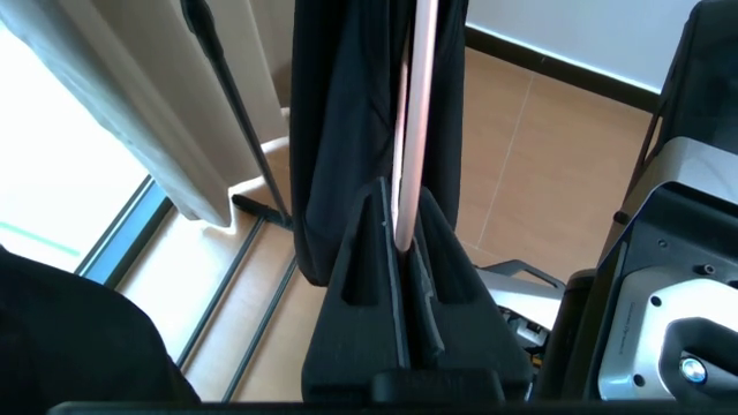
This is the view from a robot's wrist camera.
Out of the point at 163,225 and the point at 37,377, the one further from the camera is the point at 163,225.
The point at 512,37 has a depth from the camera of 58.2 inches.
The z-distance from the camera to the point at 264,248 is 47.1 inches.
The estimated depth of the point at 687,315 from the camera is 11.2 inches.
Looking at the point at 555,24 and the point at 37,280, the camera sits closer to the point at 37,280.
